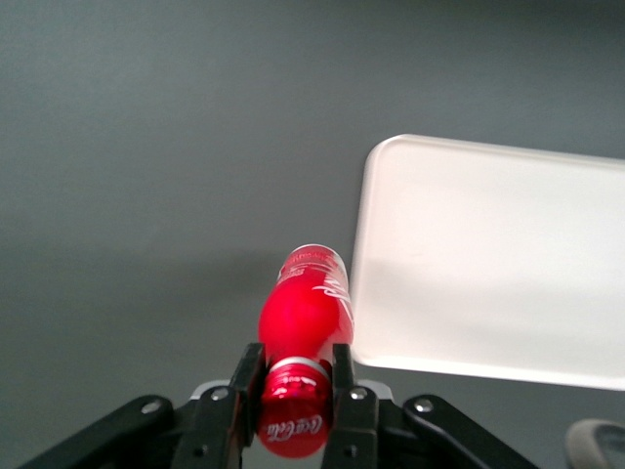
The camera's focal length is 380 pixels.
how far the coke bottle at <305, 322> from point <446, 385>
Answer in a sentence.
The real-world distance between the coke bottle at <305, 322> and point <446, 385> is approximately 13.6 inches.

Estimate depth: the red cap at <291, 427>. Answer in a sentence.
The range from the camera to the red cap at <291, 427> is 4.8 inches.

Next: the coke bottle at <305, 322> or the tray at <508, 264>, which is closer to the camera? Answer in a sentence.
Between the coke bottle at <305, 322> and the tray at <508, 264>, the lens is nearest to the coke bottle.

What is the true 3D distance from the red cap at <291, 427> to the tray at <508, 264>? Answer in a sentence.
The real-world distance between the red cap at <291, 427> and the tray at <508, 264> is approximately 14.5 inches.

